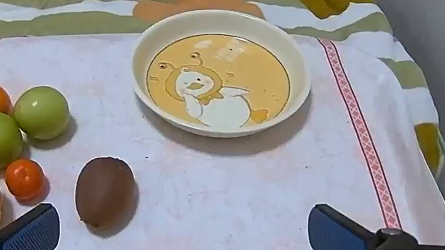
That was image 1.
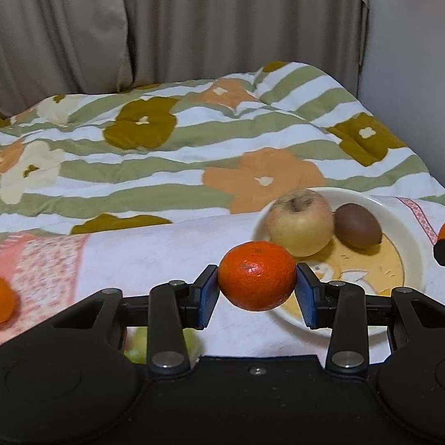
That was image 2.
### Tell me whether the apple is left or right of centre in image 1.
left

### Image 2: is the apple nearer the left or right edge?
right

